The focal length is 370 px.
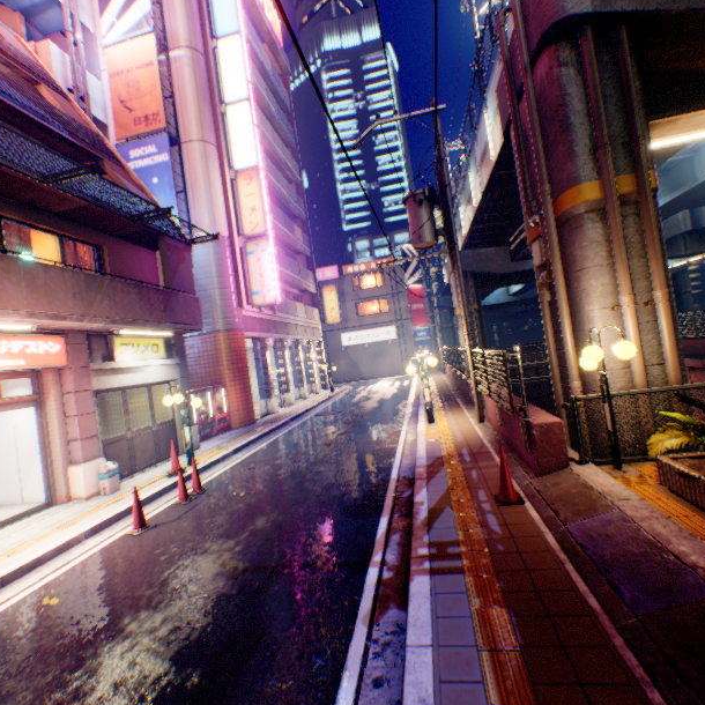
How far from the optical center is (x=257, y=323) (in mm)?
19822

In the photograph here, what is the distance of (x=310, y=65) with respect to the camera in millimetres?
70651

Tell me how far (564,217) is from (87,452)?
39.6ft

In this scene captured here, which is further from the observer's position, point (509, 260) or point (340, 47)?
point (340, 47)

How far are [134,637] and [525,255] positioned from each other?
28050mm

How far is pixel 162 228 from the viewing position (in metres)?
11.4

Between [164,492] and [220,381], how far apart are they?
8294 millimetres

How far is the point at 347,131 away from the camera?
2739 inches

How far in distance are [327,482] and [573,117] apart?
8837mm

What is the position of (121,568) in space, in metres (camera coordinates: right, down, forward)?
(-3.59, 3.35, 5.88)

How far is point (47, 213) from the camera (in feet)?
31.0

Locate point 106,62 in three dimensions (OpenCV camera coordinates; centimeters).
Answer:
(-1130, -1335, 1692)

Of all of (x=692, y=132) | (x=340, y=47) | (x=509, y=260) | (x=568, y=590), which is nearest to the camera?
(x=568, y=590)

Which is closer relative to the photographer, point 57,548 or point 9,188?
point 57,548

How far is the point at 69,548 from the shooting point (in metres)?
6.82

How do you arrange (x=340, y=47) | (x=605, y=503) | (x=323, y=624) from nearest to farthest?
(x=323, y=624) < (x=605, y=503) < (x=340, y=47)

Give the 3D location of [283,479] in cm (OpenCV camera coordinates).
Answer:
(-169, 311, 920)

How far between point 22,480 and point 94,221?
23.3 ft

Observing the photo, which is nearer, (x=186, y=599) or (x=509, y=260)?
(x=186, y=599)

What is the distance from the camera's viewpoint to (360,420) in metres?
15.9

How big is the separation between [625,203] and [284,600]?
844 cm

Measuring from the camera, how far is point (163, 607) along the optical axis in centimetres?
470

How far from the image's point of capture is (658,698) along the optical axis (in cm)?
250
